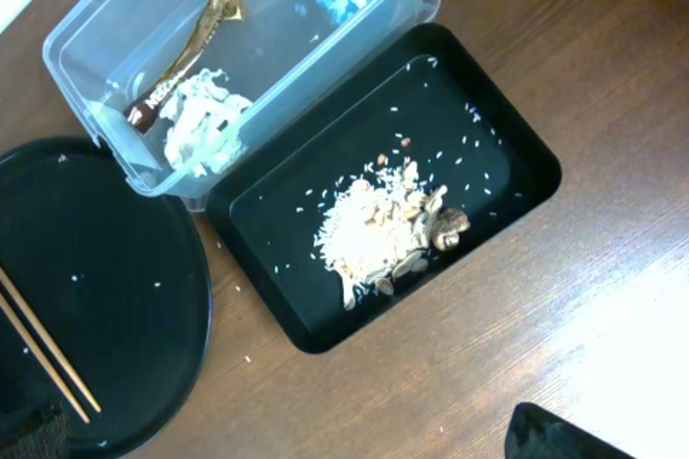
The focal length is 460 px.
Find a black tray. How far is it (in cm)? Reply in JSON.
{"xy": [422, 79], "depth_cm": 43.2}
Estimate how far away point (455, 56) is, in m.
0.410
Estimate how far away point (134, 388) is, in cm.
50.0
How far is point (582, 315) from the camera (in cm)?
39.9
